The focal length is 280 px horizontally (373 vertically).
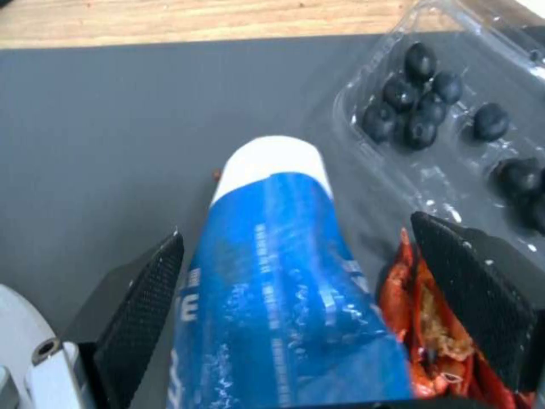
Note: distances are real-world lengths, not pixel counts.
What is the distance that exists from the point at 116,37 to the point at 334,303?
226mm

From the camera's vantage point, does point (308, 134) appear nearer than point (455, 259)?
No

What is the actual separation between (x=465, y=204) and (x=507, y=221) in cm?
2.3

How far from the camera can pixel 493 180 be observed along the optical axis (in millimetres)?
166

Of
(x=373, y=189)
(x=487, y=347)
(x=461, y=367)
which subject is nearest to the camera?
(x=487, y=347)

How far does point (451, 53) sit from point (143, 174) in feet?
0.74

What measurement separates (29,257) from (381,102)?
0.24 m

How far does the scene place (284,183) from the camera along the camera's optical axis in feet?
0.42

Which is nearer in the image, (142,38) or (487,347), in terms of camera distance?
(487,347)

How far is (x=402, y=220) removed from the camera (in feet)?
0.54

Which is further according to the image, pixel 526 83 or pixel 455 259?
pixel 526 83

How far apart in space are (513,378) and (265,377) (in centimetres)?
6.9

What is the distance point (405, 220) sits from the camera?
0.541ft

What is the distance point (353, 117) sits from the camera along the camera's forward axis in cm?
18.6

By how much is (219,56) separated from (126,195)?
0.10 metres

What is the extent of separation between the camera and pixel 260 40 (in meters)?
0.21

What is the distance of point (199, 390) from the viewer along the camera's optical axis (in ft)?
0.32

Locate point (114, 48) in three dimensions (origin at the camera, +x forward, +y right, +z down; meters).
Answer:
(0.215, -0.124, -0.094)

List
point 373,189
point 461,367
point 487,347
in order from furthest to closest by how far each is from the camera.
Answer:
point 373,189 → point 461,367 → point 487,347

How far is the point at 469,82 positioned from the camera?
7.31 inches

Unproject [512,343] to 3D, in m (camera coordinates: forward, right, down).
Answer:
(0.071, 0.062, 0.027)

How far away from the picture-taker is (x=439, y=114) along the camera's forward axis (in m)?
0.17

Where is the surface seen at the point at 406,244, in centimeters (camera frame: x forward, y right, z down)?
(15.6, 7.7, 1.6)
